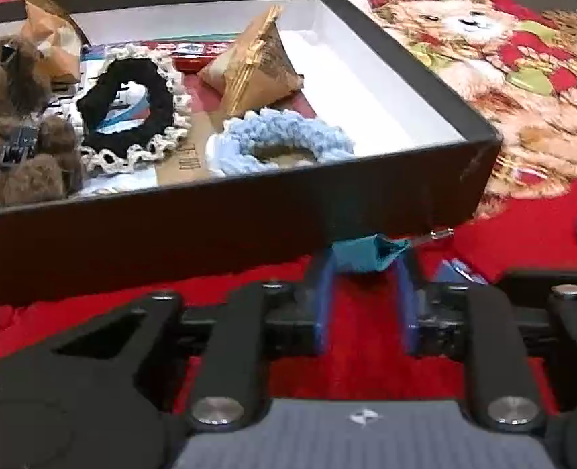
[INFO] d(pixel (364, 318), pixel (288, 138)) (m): 0.087
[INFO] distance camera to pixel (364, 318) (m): 0.169
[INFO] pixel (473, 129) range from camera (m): 0.199
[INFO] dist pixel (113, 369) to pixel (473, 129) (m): 0.176
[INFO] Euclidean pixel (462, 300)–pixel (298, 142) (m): 0.131
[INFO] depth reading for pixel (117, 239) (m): 0.153
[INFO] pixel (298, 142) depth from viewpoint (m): 0.216
